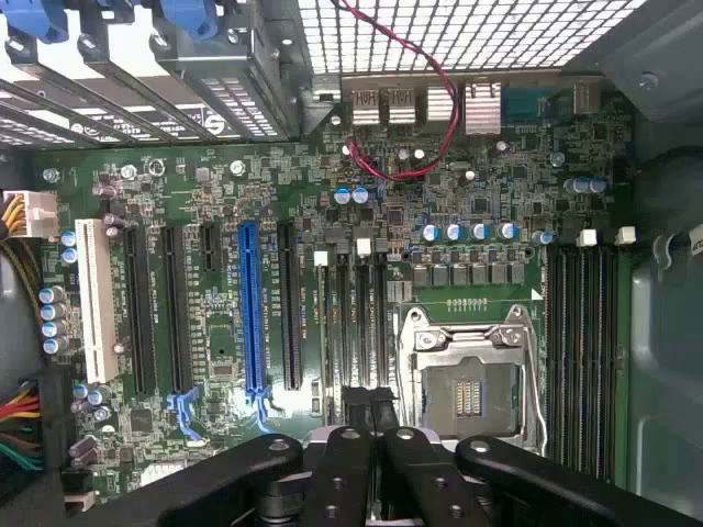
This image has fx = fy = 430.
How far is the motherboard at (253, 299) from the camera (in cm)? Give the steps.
True span ≈ 23.6 cm
Opposite edges: (64, 321), (547, 265)
Span in pixels = √((547 - 64)² + (321 - 265)²) = 486 px
Depth = focal length · true span / span in pixels = 430 · 23.6 / 486 = 20.9 cm
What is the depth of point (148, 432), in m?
0.22
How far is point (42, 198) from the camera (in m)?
0.20
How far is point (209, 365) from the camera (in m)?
0.21
